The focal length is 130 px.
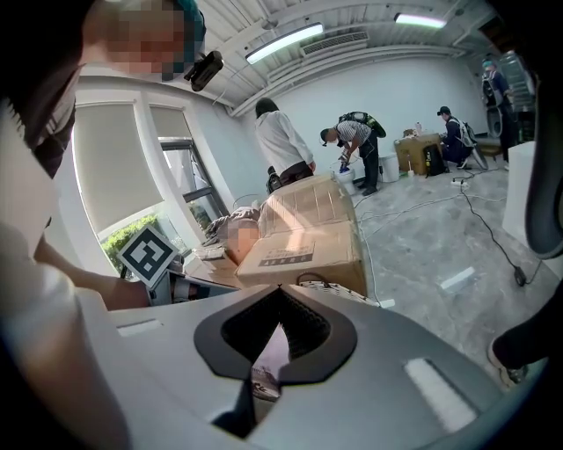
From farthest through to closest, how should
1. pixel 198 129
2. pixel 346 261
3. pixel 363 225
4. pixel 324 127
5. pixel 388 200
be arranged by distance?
pixel 324 127 → pixel 198 129 → pixel 388 200 → pixel 363 225 → pixel 346 261

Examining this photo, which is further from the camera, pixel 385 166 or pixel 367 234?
pixel 385 166

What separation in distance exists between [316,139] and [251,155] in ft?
4.721

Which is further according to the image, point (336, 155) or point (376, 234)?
point (336, 155)

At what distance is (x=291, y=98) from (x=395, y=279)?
3382mm

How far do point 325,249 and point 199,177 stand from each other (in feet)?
7.117

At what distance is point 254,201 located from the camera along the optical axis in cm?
128.6

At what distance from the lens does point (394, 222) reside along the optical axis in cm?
104.2

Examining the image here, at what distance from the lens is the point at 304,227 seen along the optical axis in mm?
731

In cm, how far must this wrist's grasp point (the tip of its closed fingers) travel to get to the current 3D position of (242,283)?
58.8

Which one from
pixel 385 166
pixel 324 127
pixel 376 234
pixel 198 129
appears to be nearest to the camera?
pixel 376 234

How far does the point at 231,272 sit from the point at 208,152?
1.793 m

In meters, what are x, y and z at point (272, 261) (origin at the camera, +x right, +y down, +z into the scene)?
(-0.047, 0.179, 0.567)

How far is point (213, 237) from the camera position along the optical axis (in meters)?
0.982

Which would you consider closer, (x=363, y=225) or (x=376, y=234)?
(x=376, y=234)

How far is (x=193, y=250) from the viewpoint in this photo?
95.5cm

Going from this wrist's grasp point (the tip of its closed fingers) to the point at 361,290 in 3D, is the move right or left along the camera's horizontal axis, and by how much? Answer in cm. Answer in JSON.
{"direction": "right", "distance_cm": 28.7}

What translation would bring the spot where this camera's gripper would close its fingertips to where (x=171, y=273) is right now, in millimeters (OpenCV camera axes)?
(-136, 16, 29)

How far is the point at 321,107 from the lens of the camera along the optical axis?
2.173 metres

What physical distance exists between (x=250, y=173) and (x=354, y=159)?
2.149 m

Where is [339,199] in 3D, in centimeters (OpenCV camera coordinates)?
(29.9, -11.0, 67.7)

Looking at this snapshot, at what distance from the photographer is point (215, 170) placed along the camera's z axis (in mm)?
1818

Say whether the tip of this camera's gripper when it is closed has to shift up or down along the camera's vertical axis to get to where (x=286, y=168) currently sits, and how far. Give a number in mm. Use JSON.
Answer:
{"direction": "up", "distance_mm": 527}

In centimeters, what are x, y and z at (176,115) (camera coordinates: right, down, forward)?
(-163.8, -161.7, 139.0)

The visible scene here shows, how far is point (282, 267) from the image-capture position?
504 mm

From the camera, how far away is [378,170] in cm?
191.8

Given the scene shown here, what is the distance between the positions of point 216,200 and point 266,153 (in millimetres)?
1255
